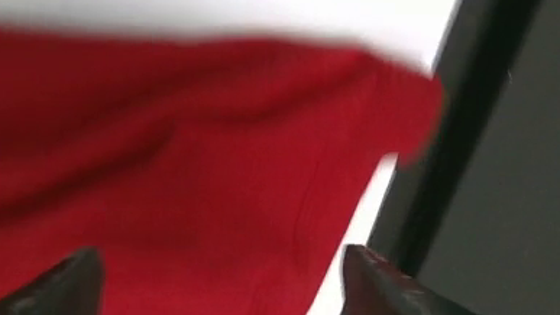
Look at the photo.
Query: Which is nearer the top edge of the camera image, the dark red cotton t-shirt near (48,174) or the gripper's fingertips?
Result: the dark red cotton t-shirt near (48,174)
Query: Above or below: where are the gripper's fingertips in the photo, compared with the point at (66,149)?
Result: below
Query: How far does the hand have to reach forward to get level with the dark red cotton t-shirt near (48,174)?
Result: approximately 6.5 cm
